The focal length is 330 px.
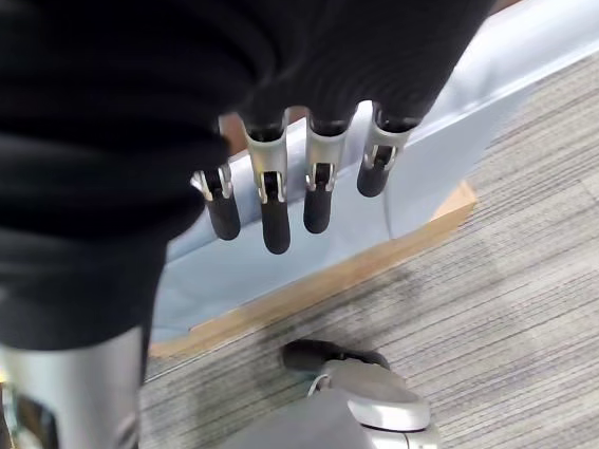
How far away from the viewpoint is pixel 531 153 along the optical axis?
0.618 meters

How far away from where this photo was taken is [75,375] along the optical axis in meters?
0.067

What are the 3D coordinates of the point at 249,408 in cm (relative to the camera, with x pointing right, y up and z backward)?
(-8.5, -31.6, -54.6)

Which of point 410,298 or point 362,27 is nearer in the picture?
point 362,27

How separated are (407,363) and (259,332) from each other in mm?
252

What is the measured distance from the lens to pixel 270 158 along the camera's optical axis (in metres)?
0.125

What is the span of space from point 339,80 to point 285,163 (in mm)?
47

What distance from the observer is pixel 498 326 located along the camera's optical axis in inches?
21.48

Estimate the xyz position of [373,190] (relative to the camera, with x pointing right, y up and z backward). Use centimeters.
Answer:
(3.5, 1.6, -16.4)

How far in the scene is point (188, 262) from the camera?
205 millimetres

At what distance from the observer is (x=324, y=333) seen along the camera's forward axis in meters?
0.573

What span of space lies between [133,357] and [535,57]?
0.573ft

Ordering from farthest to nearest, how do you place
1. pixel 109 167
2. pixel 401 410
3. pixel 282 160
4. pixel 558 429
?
pixel 558 429
pixel 401 410
pixel 282 160
pixel 109 167

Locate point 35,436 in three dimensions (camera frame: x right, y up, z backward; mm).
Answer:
(-63, -50, -71)

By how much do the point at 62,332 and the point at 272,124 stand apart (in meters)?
0.076

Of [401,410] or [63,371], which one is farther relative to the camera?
[401,410]

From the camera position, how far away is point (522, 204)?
0.593m

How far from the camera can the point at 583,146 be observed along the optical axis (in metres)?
0.604

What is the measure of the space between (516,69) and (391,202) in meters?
0.141

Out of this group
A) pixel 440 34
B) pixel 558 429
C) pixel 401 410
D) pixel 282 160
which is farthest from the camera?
pixel 558 429

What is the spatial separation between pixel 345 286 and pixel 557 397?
0.341m

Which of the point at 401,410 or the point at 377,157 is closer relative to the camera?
the point at 377,157

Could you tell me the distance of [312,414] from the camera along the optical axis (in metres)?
0.215
